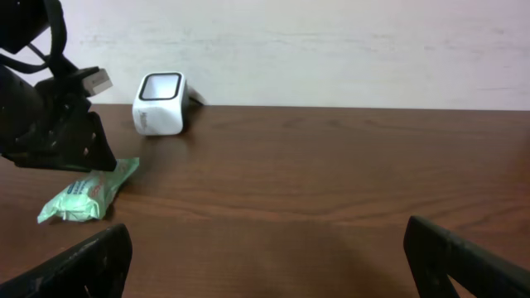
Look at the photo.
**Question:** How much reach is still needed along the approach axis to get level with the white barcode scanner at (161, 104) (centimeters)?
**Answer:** Around 38.5cm to go.

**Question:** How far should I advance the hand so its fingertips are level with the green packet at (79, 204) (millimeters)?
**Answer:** Approx. 176mm.

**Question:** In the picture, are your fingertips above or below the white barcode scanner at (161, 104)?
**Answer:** In the picture, the fingertips are below the white barcode scanner at (161, 104).

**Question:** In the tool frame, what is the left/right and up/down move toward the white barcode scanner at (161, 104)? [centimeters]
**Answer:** It's 18.0cm to the left and 5.5cm down in the gripper's frame.

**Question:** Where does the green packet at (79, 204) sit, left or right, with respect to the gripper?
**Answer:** Should be left.

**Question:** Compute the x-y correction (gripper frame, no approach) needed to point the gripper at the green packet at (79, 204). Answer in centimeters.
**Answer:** To line the gripper up with the green packet at (79, 204) in its own frame, it should move 20.9cm to the left and 11.3cm down.

